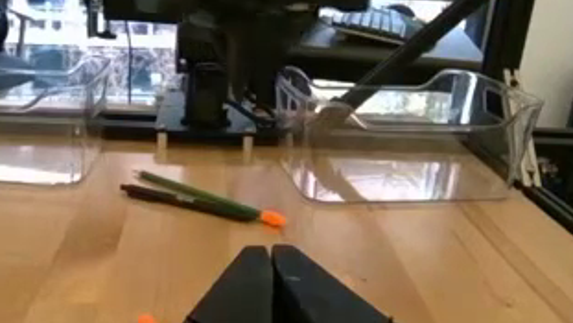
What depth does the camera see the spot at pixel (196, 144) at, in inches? 29.3 in
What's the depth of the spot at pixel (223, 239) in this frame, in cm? 51.5 cm
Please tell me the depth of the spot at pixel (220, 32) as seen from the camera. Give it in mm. 443 mm
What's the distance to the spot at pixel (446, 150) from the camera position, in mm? 692 mm
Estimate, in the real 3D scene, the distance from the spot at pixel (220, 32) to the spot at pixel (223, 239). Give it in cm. 17.8 cm
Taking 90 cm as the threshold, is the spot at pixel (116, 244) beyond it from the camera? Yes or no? no
